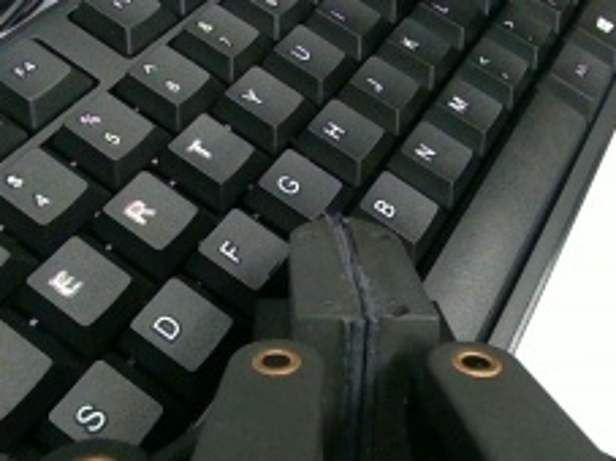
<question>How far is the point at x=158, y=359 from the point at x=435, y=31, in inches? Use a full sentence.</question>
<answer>The segment joining the point at x=158, y=359 and the point at x=435, y=31 has a length of 4.3 in.</answer>
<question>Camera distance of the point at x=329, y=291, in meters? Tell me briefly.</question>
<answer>The point at x=329, y=291 is at a depth of 0.078 m.</answer>
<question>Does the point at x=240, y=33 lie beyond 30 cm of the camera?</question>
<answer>no</answer>
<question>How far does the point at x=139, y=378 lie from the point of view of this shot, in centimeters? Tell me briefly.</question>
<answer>The point at x=139, y=378 sits 9.7 cm from the camera.</answer>
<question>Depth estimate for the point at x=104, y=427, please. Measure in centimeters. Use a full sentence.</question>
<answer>From where the picture was taken, the point at x=104, y=427 is about 9.0 cm away.</answer>
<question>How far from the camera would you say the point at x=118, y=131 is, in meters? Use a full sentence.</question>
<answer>The point at x=118, y=131 lies at roughly 0.116 m from the camera.</answer>
